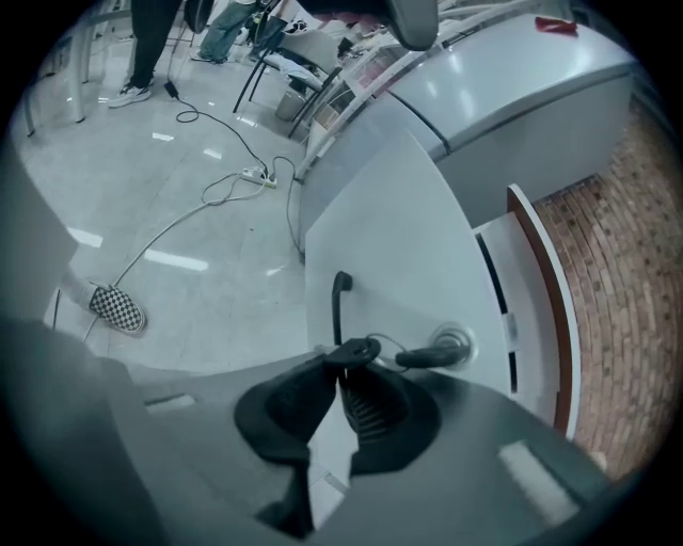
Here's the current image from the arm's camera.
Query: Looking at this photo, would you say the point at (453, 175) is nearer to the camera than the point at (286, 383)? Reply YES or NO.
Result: NO.
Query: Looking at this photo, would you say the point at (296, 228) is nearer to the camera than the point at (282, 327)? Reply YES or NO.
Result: NO.
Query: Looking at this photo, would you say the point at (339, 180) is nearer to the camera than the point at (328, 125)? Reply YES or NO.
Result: YES.
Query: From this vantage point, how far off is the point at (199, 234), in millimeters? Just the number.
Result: 499
